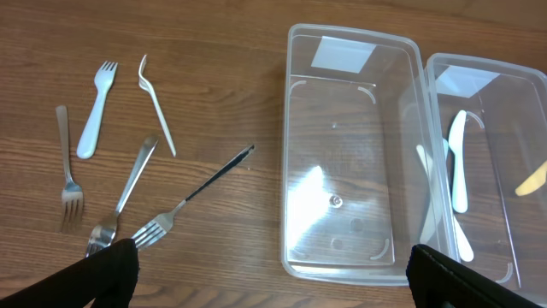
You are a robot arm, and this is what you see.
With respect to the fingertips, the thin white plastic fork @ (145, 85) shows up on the left side of the frame.
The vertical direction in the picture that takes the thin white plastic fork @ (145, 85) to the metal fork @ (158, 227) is down.
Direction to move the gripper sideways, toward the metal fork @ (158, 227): left.
